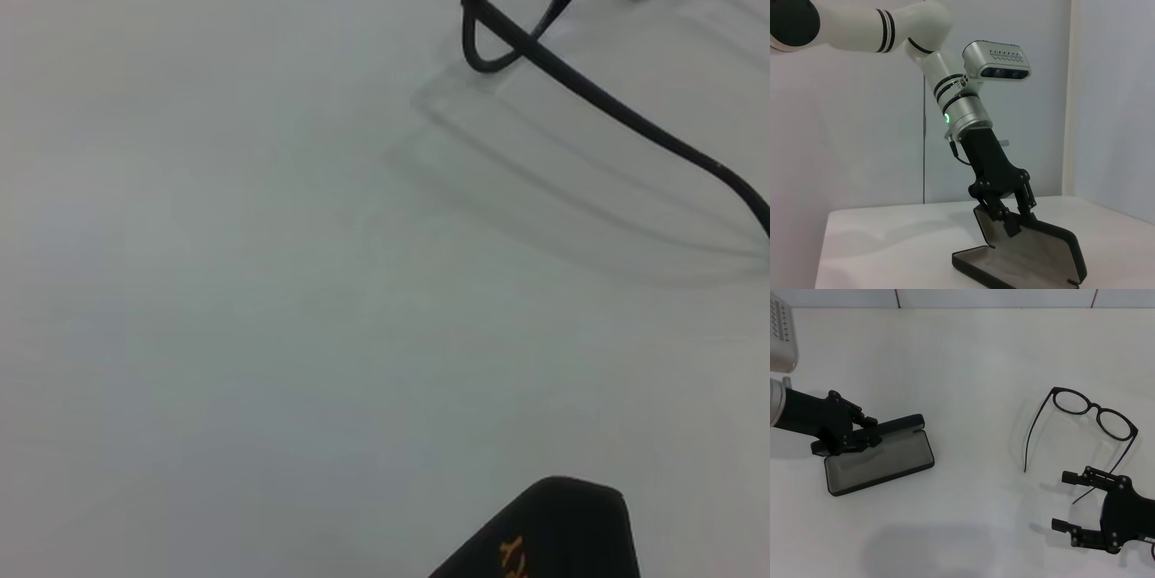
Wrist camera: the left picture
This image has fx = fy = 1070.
(1) what depth is the spot at pixel <359, 380> at
(a) 16cm
(b) 8cm
(c) 33cm
Solution: c
(2) i need the depth for the spot at pixel <184, 389>
(a) 32cm
(b) 20cm
Solution: a
(3) The spot at pixel <436, 471> from the spot at pixel <184, 389>, distance?
(a) 3cm
(b) 5cm
(c) 8cm
(d) 2cm
Solution: c
(4) Distance of the spot at pixel <436, 471> from the lens?
(a) 30cm
(b) 13cm
(c) 20cm
Solution: a
(5) Depth to the spot at pixel <428, 531>, please.
(a) 29cm
(b) 43cm
Solution: a
(6) Please compute the straight-line distance between the spot at pixel <91, 211> and the spot at pixel <696, 247>.
(a) 66cm
(b) 21cm
(c) 37cm
Solution: b
